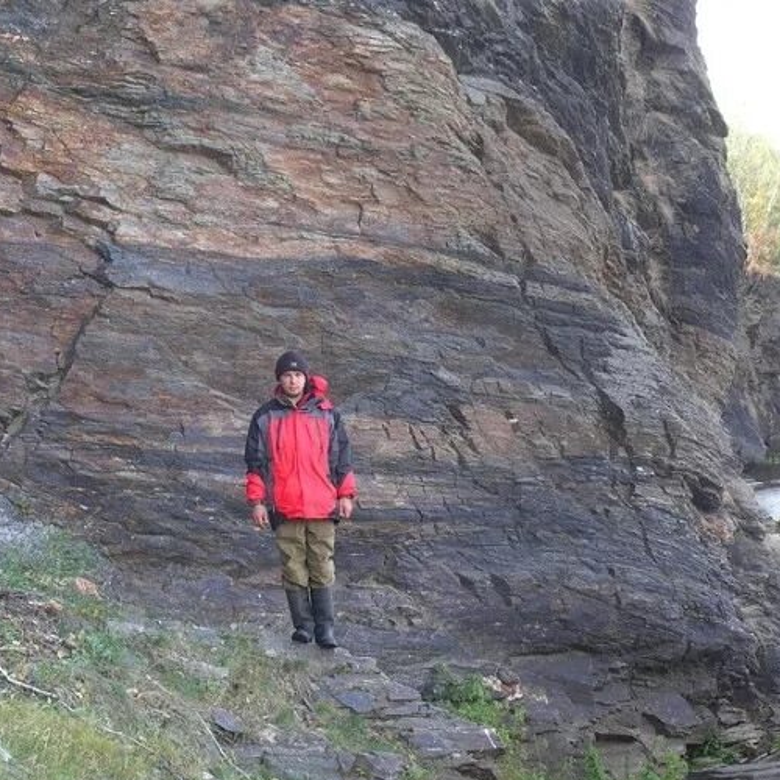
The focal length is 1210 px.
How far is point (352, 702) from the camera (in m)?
7.988
